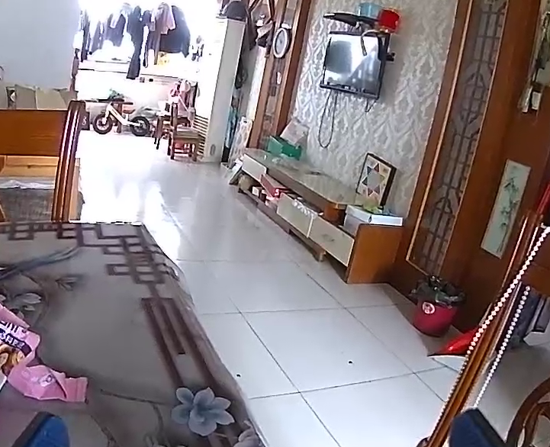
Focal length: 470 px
Question: Quick one: depth of pixel <537, 119>?
Answer: It's 202 centimeters away.

Question: closest to cam between pixel <234, 27> and pixel <152, 438>?
Answer: Pixel <152, 438>, it seems.

Question: Give me the depth of pixel <530, 82>.
Answer: Maybe 204 centimeters.

Question: How far into the scene is pixel <27, 43>, counting from the camera?
Answer: The camera is 313 centimeters from pixel <27, 43>.

Question: What depth does the camera see pixel <291, 307> at?
Answer: Approximately 230 centimeters.

Question: Not the pixel distance, the real one: how far is pixel <431, 263> from pixel <530, 82>?
Answer: Around 115 centimeters, point to point.

Question: Need depth of pixel <431, 263> from the camera.
Answer: Estimated at 256 centimeters.

Question: dist pixel <291, 307> to pixel <27, 43>?
Answer: 285 centimeters

